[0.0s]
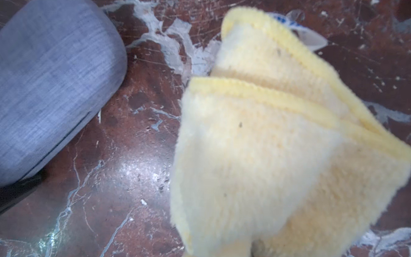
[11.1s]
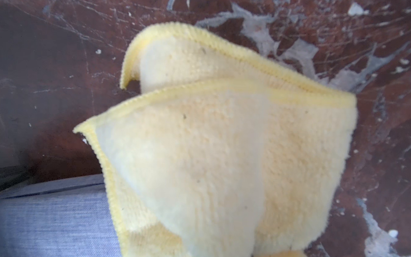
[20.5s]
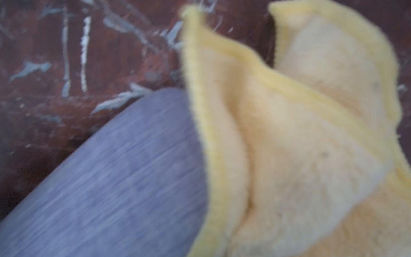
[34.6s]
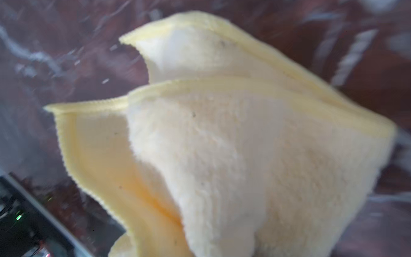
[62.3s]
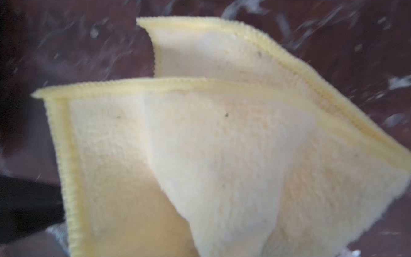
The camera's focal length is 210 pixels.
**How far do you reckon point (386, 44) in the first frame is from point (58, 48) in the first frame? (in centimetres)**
19.1 cm

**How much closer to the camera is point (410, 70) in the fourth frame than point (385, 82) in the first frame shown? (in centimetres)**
6.0 cm

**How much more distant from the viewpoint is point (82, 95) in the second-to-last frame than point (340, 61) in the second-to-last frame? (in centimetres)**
10.4 cm

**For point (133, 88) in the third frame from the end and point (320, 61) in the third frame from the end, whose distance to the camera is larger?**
Point (133, 88) in the third frame from the end

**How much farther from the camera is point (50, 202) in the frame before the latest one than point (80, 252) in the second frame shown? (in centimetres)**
18.2 cm

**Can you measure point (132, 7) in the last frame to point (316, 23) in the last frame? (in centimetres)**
13.1 cm

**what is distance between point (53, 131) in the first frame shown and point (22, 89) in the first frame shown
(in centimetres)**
2.4 cm

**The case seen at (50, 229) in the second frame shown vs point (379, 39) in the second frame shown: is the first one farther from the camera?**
Yes

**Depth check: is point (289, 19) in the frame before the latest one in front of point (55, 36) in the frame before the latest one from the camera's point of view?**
Yes

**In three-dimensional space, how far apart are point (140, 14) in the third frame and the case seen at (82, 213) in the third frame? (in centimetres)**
7.9 cm

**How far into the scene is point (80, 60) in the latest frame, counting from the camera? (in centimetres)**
18.0 cm

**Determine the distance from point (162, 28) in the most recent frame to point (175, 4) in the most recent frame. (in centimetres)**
2.0 cm

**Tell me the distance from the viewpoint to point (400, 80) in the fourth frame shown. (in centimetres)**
6.4 cm

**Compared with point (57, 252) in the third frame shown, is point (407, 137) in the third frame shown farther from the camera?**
Yes

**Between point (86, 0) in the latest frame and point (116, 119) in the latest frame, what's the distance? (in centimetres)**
12.5 cm

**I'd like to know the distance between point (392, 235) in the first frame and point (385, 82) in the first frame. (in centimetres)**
10.4 cm

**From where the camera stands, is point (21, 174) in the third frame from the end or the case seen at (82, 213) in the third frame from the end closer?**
The case seen at (82, 213) in the third frame from the end

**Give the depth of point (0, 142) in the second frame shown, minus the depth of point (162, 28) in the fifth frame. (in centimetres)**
2.9 cm

